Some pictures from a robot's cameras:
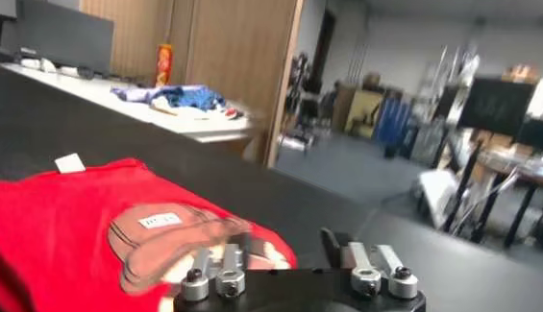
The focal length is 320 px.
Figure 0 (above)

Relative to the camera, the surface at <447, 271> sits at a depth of 0.38 meters.
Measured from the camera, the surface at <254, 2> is 1.47 meters away.
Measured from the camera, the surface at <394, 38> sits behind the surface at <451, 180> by 3.81 meters.
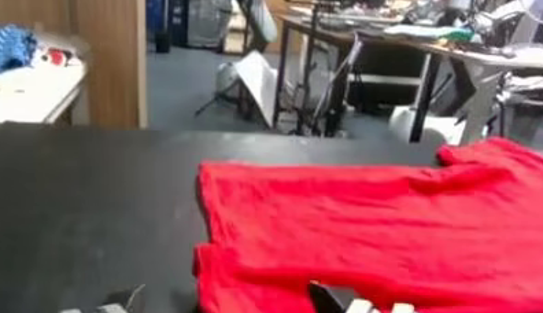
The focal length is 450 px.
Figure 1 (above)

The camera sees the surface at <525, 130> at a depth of 3.73 meters.
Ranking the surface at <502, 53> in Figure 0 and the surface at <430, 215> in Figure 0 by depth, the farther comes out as the surface at <502, 53> in Figure 0.
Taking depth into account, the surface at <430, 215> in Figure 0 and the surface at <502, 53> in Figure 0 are 5.01 meters apart.
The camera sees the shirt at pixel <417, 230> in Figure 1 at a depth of 0.43 meters.
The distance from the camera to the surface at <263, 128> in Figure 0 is 1.27 meters.
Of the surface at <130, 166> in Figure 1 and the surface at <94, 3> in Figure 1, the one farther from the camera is the surface at <94, 3> in Figure 1.
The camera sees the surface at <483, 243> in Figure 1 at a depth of 0.42 meters.
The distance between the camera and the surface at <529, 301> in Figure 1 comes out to 0.32 meters.
